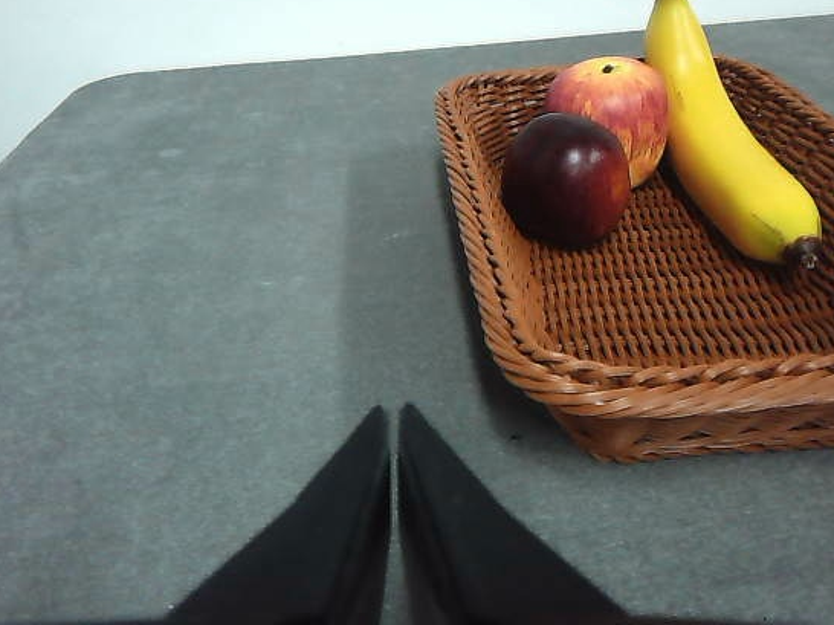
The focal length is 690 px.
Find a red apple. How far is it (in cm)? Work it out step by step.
Pixel: (616, 90)
Edge pixels: (573, 64), (663, 146)
Span in pixels = √((663 − 573)² + (146 − 64)²) = 122 px
Real span ≈ 6.7 cm
Depth = focal length × real span / span in pixels = 690 × 6.7 / 122 = 37.9 cm
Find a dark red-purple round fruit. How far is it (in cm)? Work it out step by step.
Pixel: (564, 170)
Edge pixels: (505, 163), (629, 197)
Span in pixels = √((629 − 505)² + (197 − 163)²) = 129 px
Real span ≈ 6.2 cm
Depth = focal length × real span / span in pixels = 690 × 6.2 / 129 = 33.2 cm
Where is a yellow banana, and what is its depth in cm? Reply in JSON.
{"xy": [761, 208], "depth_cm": 31.4}
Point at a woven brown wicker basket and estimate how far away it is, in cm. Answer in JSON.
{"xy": [663, 346], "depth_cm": 29.4}
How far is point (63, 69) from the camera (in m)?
0.690
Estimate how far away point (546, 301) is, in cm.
32.4
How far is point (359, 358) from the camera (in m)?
0.315
